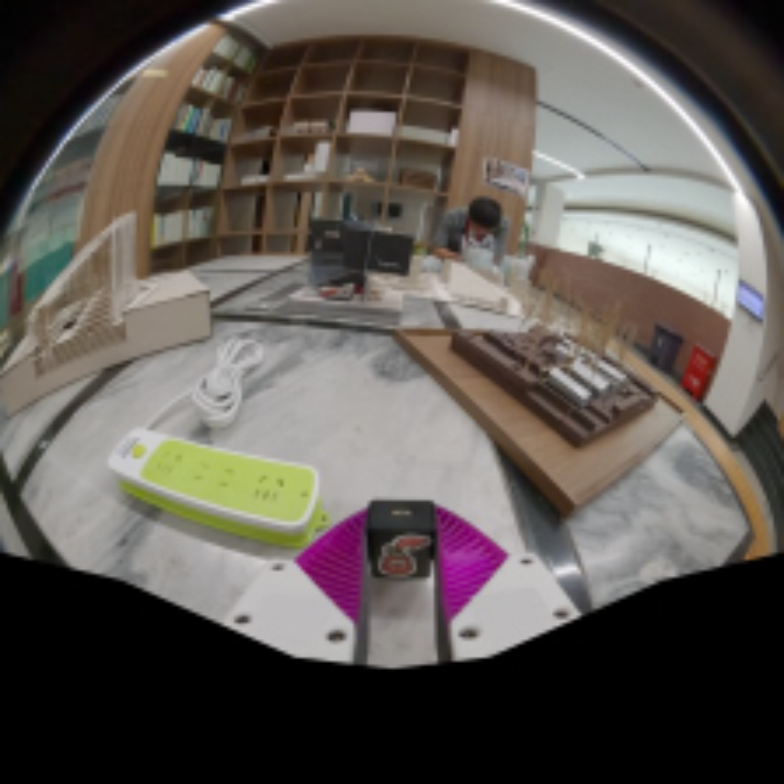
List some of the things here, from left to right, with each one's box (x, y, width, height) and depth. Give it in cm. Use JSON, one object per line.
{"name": "green white power strip", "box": [108, 427, 221, 119], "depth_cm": 18.8}
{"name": "wooden board", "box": [396, 329, 286, 189], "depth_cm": 28.1}
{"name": "white architectural model", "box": [441, 259, 77, 56], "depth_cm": 107.0}
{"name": "brown architectural model", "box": [452, 326, 206, 122], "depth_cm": 37.7}

